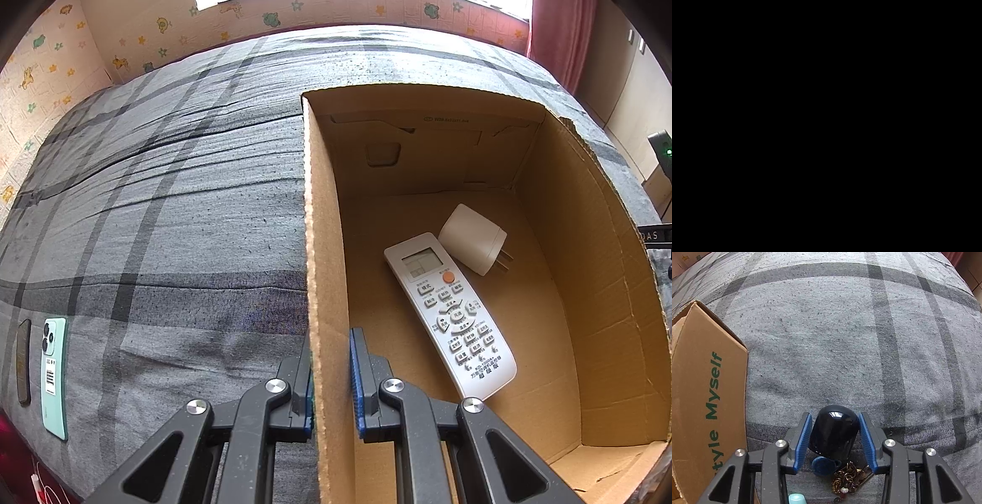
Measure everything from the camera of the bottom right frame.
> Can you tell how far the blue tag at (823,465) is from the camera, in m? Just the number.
0.137
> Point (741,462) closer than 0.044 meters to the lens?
nope
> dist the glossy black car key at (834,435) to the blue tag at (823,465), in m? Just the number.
0.068
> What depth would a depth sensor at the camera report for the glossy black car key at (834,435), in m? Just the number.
0.098
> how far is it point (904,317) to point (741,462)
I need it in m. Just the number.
0.246
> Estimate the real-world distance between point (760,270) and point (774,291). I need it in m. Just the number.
0.115
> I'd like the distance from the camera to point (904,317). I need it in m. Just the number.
0.178
